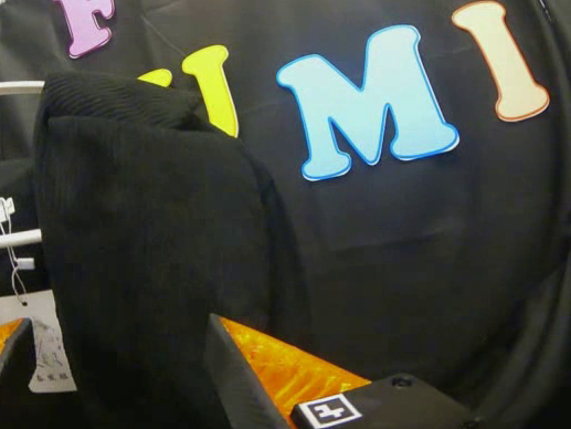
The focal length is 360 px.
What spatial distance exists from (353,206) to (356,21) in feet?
1.483

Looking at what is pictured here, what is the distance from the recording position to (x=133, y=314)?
0.483 ft

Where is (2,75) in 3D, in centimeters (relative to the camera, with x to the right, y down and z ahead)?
(-87.7, -52.0, 79.2)

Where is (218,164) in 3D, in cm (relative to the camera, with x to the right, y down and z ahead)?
(-3.1, -2.6, 15.9)

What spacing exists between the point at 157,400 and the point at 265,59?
0.787 m

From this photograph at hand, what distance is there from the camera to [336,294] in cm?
78.9

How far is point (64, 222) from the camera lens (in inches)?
5.39

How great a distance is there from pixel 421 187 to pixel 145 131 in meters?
0.677

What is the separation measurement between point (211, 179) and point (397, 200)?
643 mm

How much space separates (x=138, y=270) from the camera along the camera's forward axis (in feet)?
0.478

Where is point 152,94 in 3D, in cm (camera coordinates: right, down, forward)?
(-6.5, -7.0, 16.3)

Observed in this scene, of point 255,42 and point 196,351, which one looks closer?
point 196,351

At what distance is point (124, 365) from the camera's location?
0.150 metres

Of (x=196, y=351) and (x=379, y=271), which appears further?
(x=379, y=271)

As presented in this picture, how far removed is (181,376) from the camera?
0.506ft

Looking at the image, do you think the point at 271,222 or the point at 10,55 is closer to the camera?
the point at 271,222

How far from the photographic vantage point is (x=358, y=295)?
778 millimetres

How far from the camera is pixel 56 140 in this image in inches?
5.42

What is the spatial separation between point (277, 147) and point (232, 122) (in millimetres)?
131

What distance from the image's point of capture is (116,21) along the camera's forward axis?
2.598ft

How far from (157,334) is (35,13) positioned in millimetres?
1282
